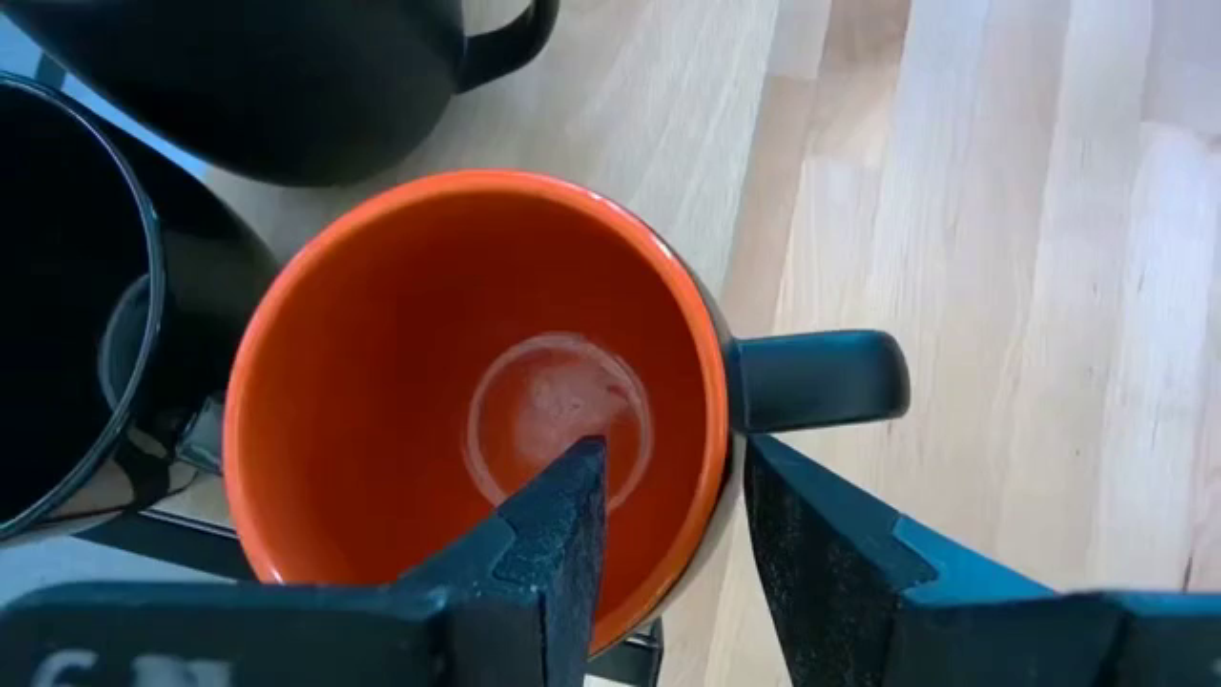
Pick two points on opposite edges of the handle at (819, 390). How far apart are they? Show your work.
Actual span ~ 1.8 cm
Endpoints: (815, 332), (822, 425)
Span in the image = sqrt((822 - 815)**2 + (425 - 332)**2) = 93 px
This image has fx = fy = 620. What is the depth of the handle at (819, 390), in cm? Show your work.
Distance from the camera = focal length * actual span / span in the image = 620 * 1.8 / 93 = 12.0 cm
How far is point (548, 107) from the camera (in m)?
0.222
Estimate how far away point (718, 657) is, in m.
0.328
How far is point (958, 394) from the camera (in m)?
0.342
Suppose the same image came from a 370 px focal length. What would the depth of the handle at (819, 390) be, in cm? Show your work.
Distance from the camera = focal length * actual span / span in the image = 370 * 1.8 / 93 = 7.2 cm
